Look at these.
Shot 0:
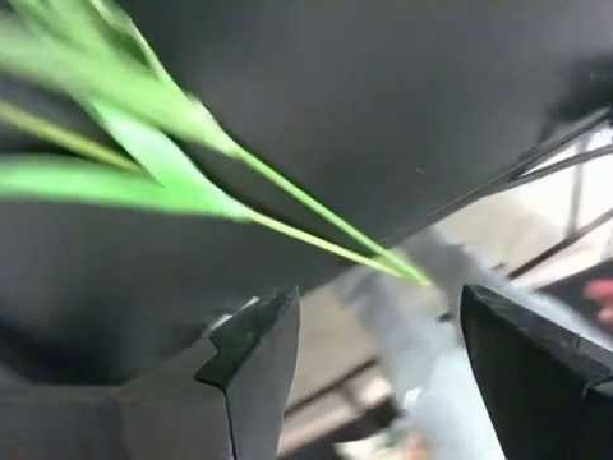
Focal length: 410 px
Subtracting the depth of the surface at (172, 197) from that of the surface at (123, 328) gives four centimetres.
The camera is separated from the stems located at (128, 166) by nineteen centimetres.
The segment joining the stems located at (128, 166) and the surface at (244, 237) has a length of seven centimetres.
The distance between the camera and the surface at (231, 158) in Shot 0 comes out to twenty centimetres.
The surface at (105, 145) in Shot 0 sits eighteen centimetres from the camera.
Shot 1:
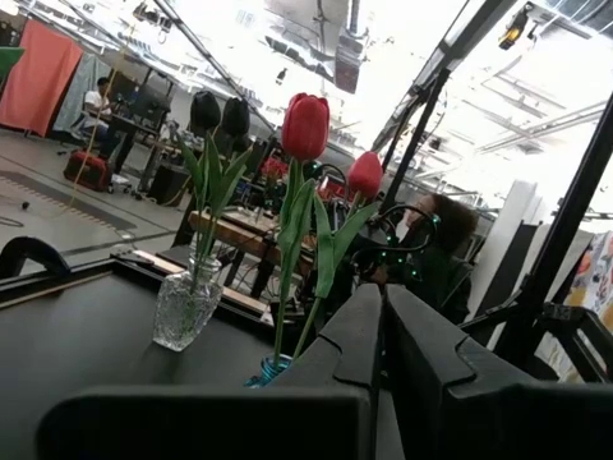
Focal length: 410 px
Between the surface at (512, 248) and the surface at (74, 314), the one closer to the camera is the surface at (74, 314).
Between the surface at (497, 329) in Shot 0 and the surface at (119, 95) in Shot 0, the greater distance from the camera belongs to the surface at (119, 95) in Shot 0.
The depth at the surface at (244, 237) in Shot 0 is twenty-three centimetres.
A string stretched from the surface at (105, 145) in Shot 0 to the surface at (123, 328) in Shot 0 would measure eleven centimetres.
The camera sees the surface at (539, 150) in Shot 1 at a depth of four hundred sixty-one centimetres.
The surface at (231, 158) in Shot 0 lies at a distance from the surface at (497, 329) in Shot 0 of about fifteen centimetres.
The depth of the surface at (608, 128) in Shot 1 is seventy centimetres.
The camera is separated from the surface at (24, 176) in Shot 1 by four hundred forty-six centimetres.
